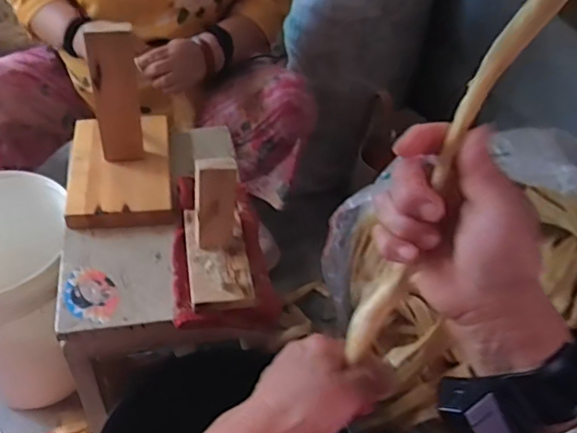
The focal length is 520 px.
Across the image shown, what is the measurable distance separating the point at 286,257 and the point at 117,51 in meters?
0.656

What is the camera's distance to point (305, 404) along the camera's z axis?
0.334 meters

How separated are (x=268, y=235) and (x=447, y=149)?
836mm

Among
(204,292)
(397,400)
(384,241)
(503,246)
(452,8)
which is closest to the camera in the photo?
(503,246)

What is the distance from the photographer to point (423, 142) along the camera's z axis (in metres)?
0.319

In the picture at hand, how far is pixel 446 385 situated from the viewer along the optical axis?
32.3 centimetres

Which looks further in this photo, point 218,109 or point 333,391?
point 218,109

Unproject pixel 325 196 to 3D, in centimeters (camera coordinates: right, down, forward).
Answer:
(8.7, -4.9, 133.4)

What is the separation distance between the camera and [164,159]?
715mm

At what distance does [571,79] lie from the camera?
0.691 m

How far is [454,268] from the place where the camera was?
1.063 ft

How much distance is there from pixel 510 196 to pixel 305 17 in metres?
0.900

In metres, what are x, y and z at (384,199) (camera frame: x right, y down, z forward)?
(0.058, -0.010, 0.337)

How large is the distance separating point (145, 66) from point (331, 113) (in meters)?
0.471

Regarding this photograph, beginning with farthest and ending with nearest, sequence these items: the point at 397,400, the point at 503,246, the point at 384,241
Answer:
the point at 397,400 → the point at 384,241 → the point at 503,246

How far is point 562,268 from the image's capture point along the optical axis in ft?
1.934

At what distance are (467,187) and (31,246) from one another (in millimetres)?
817

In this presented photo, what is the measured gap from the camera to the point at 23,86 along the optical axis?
0.900 meters

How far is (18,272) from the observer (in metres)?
0.907

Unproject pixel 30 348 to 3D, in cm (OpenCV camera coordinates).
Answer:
(-46.7, 23.9, 89.3)

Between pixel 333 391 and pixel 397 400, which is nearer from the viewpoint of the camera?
pixel 333 391

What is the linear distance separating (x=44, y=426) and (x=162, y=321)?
49.3 centimetres

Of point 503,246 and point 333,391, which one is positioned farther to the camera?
point 333,391
